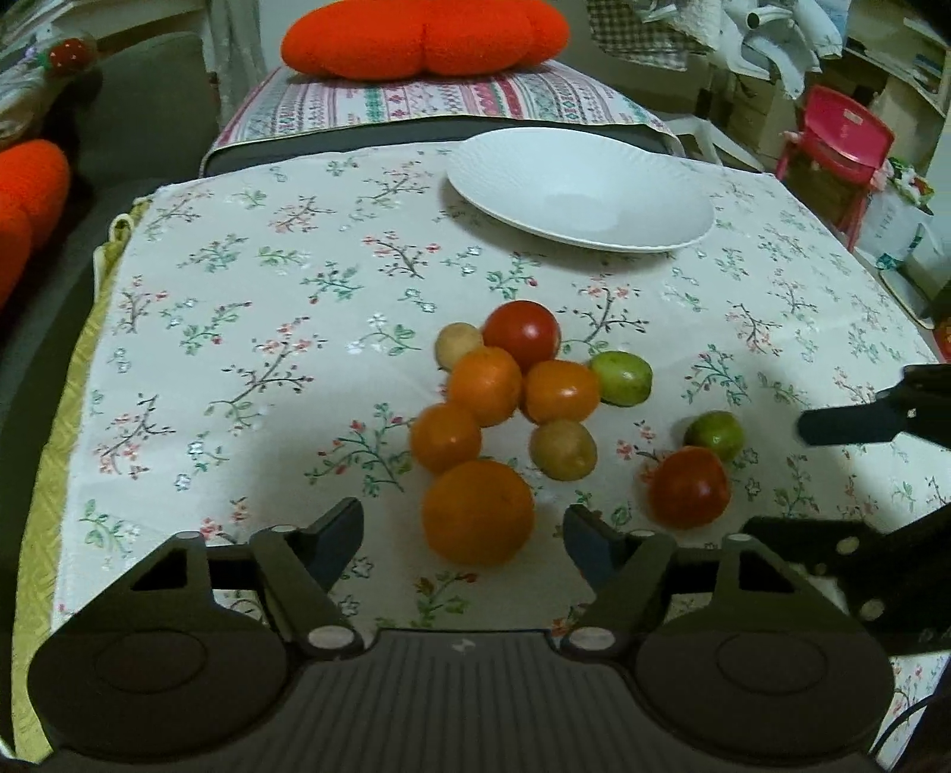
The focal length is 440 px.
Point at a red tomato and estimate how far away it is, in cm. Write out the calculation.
Location: (523, 328)
Edges: (494, 311), (555, 355)
Size in the image = √((555 − 494)² + (355 − 311)²) = 75 px
Physical size ≈ 3.8 cm
Distance = focal length × physical size ÷ size in the image = 440 × 3.8 ÷ 75 = 22.3 cm
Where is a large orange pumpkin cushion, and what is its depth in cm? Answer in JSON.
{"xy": [348, 38], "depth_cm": 33.3}
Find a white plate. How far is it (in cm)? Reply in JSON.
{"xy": [569, 186], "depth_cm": 34.7}
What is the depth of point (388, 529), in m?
0.181
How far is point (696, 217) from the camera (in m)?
0.281
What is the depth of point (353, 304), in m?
0.259
